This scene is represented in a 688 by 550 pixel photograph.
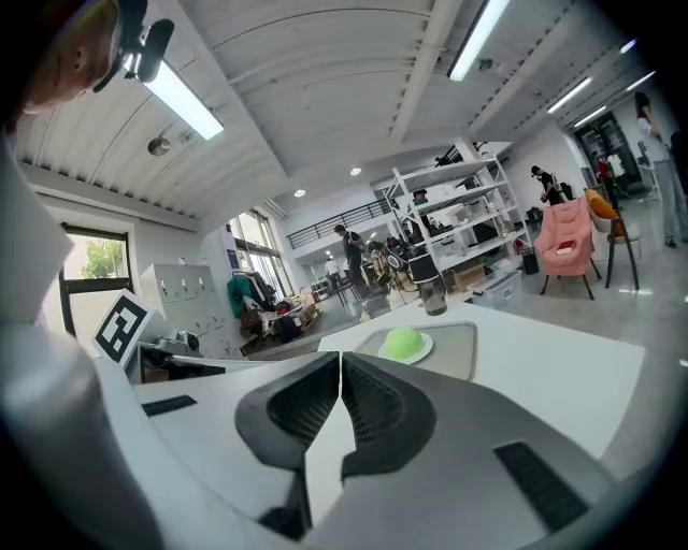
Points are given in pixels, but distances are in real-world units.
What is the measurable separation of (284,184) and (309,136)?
0.815m

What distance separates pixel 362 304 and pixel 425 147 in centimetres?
323.9

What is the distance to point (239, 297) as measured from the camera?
272.9cm

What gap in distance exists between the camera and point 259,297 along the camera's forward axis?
2.974 metres

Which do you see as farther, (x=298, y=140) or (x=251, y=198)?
(x=251, y=198)

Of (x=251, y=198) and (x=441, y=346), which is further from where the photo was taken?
(x=251, y=198)

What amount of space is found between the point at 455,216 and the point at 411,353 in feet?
7.909

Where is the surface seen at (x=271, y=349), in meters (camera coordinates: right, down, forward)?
(-1.148, 1.252, 2.350)

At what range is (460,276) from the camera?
1814 mm

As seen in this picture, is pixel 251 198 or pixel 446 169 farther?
pixel 251 198

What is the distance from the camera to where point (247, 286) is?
9.443ft

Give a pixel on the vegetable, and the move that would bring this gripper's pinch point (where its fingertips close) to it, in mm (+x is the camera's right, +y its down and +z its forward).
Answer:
(404,342), offset (163, 124, 270)

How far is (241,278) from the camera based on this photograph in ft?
9.374

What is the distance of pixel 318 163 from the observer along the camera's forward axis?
2.283 meters

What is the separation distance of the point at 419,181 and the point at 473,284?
159.4 cm

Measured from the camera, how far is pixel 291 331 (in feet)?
8.469

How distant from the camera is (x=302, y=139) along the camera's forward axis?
1.816m

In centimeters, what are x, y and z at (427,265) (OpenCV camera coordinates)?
(29.1, -2.1, 52.2)
